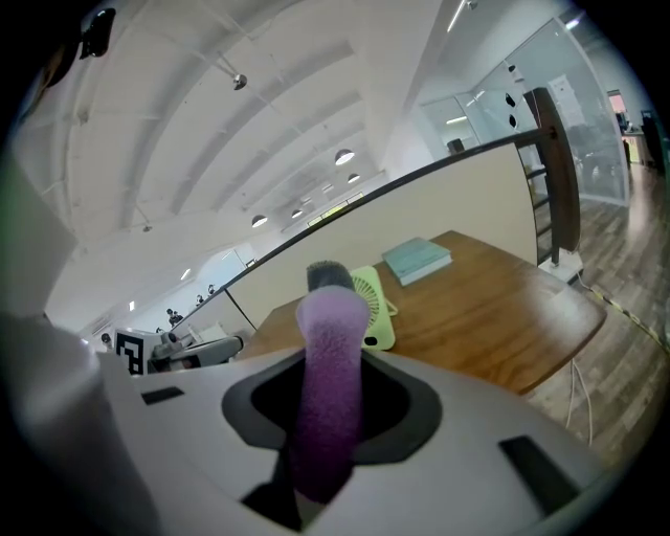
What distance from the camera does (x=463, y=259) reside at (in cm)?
37.5

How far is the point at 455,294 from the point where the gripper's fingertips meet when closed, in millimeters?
323

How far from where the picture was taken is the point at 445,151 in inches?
88.23

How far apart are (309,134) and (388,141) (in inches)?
78.84

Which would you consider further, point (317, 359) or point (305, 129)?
point (305, 129)

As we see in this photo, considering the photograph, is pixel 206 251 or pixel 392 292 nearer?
pixel 392 292

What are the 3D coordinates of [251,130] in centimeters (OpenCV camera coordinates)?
(-174.3, -283.5, 238.4)

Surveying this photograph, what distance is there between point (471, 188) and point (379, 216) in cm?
41.8

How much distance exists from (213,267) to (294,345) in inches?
231.54

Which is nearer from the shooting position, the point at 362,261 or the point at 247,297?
the point at 362,261

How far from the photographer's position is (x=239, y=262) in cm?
510.7

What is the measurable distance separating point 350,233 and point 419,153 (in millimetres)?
3409

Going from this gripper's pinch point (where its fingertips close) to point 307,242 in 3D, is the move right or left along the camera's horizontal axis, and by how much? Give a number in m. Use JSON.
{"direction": "left", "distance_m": 0.127}

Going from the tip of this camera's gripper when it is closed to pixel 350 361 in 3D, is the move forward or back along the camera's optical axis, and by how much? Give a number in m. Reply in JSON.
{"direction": "back", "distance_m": 0.029}

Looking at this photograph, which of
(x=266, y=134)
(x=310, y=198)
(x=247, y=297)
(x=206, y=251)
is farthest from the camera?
(x=310, y=198)

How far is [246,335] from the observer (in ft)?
3.406

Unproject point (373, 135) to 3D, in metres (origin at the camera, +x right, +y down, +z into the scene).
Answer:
(0.997, -3.638, 3.513)

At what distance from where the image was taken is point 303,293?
808 millimetres

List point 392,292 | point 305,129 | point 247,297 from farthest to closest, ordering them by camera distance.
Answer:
point 305,129 → point 247,297 → point 392,292

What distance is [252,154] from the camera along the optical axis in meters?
2.990

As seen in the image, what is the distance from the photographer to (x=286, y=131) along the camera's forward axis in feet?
9.351

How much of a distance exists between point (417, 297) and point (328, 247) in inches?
17.40

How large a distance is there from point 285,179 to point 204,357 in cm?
530.2

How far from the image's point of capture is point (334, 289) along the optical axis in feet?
0.350

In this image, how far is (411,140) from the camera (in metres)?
2.566

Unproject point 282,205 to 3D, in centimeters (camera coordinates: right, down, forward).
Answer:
(-200.8, -230.6, 541.0)

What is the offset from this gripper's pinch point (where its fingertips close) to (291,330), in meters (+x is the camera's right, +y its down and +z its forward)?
(-0.159, 0.174, 0.438)
